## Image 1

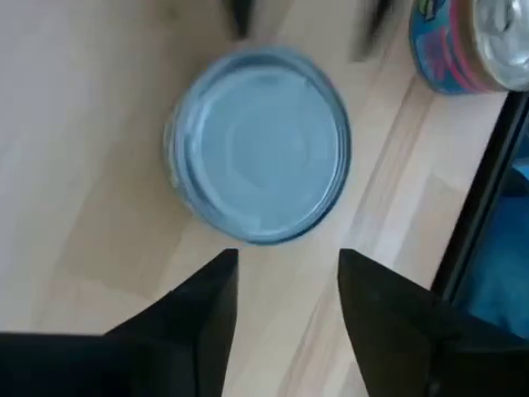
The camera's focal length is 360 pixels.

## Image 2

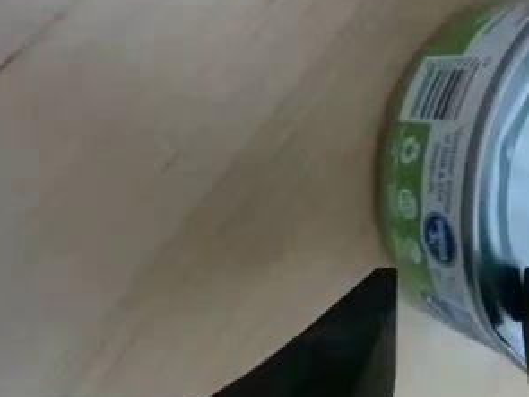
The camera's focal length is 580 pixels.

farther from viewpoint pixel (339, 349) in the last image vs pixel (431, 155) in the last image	Pixel (431, 155) in the last image
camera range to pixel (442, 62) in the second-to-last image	21.2 cm
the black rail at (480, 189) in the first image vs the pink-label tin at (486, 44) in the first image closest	The pink-label tin
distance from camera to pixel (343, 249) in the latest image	10.9 cm
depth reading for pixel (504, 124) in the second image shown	9.2 cm
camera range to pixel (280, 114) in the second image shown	10.0 cm
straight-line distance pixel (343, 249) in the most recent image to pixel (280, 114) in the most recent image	2.8 cm
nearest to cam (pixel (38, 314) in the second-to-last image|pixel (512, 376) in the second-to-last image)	Pixel (512, 376) in the second-to-last image
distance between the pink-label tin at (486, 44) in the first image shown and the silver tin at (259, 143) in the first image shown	14.4 cm
